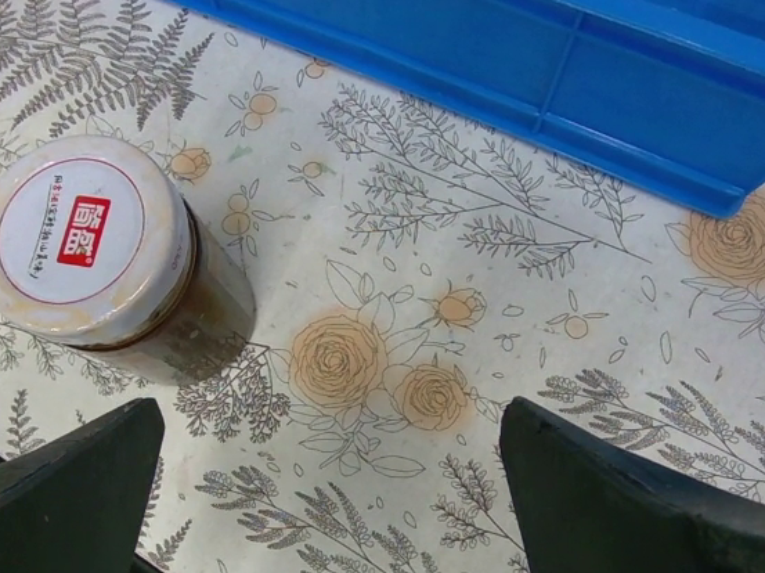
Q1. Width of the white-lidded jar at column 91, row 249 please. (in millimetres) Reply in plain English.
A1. From the image, the width of the white-lidded jar at column 91, row 249 is estimated at 54 millimetres.

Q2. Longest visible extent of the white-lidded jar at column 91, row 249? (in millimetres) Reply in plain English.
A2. The estimated length of the white-lidded jar at column 91, row 249 is 105 millimetres.

